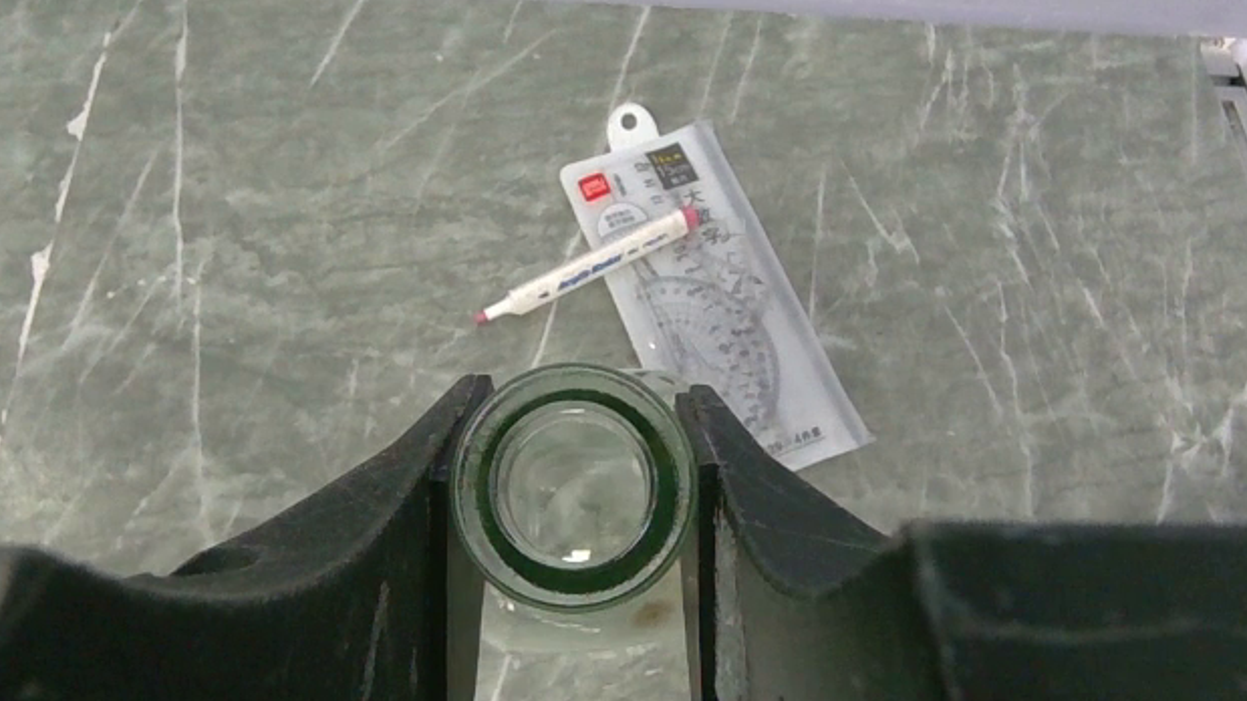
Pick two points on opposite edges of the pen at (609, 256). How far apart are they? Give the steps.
Physical size ≈ 11.5 cm
Edges: (476, 322), (698, 213)
Size in pixels = √((698 - 476)² + (322 - 213)²) = 247 px
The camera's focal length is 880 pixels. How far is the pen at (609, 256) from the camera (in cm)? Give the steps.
Depth = focal length · physical size / size in pixels = 880 · 11.5 / 247 = 41.0 cm
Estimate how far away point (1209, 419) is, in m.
0.408
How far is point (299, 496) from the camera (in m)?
0.352
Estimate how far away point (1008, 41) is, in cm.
49.4
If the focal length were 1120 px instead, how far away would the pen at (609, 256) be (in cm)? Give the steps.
Depth = focal length · physical size / size in pixels = 1120 · 11.5 / 247 = 52.1 cm
